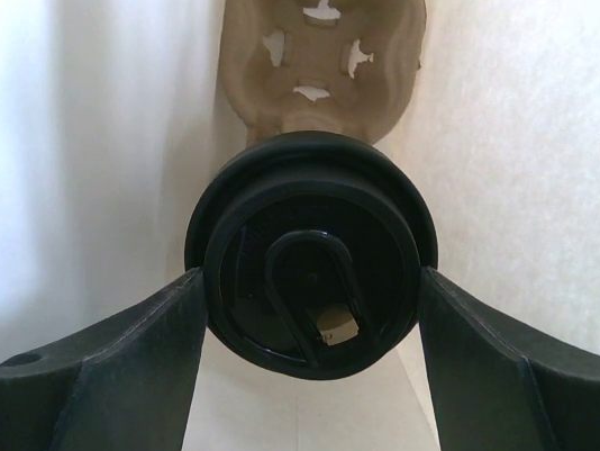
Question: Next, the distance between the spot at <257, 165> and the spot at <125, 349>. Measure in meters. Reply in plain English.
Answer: Roughly 0.074 m.

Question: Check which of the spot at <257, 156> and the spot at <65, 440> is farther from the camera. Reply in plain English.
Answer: The spot at <257, 156> lies farther out.

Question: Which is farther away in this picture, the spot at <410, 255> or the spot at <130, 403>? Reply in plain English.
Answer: Looks like the spot at <410, 255>.

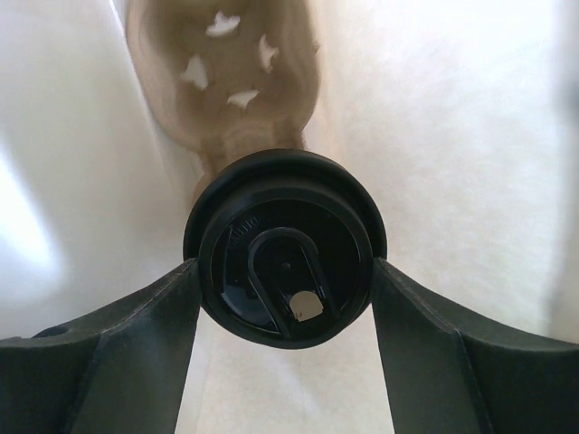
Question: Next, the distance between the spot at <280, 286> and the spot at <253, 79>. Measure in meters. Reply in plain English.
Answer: Roughly 0.122 m.

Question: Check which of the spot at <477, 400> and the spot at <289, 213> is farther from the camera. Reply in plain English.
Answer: The spot at <289, 213> lies farther out.

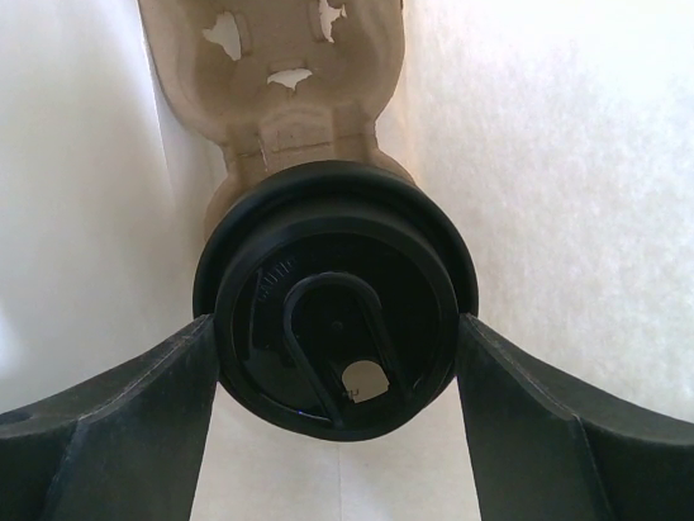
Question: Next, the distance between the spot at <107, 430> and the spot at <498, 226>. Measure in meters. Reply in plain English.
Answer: Roughly 0.174 m.

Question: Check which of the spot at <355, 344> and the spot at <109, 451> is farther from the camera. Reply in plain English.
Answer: The spot at <355, 344> lies farther out.

